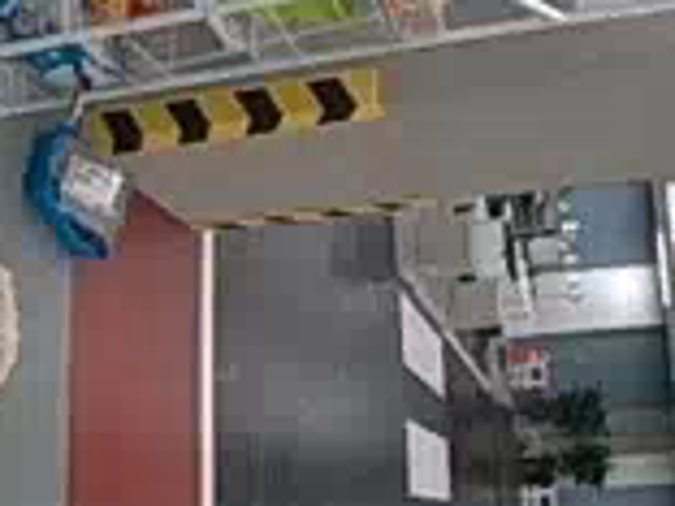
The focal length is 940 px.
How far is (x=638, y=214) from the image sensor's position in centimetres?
1387.5

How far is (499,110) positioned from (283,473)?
2077mm

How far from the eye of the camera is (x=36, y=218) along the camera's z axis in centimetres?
223.6

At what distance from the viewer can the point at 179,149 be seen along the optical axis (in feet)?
8.35

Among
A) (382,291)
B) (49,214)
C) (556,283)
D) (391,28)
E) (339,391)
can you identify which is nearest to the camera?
(391,28)

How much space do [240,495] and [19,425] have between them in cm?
144.2

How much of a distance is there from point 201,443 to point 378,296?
3157 millimetres

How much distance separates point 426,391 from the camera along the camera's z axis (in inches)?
301.54

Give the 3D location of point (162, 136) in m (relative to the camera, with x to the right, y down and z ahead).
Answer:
(-0.457, -0.299, 2.442)

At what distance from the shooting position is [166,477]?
2784 mm

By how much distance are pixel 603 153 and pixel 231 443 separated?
161.7 centimetres

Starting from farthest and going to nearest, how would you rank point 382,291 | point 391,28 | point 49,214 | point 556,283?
point 556,283 → point 382,291 → point 49,214 → point 391,28

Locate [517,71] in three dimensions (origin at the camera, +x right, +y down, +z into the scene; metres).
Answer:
(0.408, -0.414, 2.217)

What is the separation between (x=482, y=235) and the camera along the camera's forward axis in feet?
26.51

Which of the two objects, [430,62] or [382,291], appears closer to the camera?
[430,62]

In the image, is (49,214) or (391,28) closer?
(391,28)

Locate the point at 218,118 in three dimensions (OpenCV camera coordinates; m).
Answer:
(-0.305, -0.336, 2.396)

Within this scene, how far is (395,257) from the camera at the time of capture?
682.3 centimetres

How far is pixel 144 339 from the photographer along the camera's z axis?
2.74 metres

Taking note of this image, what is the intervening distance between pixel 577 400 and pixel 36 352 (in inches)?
494.62

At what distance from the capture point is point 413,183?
2811mm

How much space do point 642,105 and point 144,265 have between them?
1.45m
